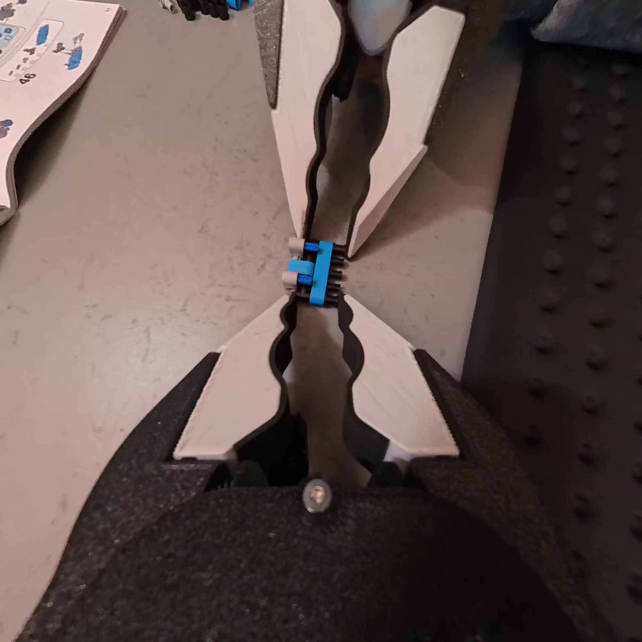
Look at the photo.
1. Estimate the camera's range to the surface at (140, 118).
18.5 cm
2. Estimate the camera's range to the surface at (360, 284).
15.8 cm
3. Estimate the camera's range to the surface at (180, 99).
18.9 cm
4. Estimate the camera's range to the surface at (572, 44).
17.7 cm
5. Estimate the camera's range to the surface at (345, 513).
4.9 cm
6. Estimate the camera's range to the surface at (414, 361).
8.9 cm
